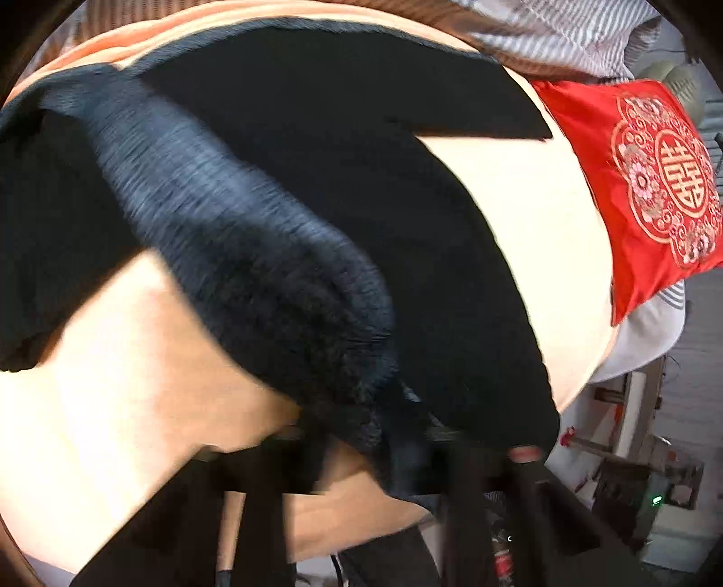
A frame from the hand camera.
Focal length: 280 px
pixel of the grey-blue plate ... not visible
peach-coloured bed sheet (x, y) ... column 533, row 216
straight-line distance the surface at column 343, row 506 to the surface at column 276, row 116 (metres) ... 0.237
the surface at column 468, row 457 camera depth (metres) ... 0.068
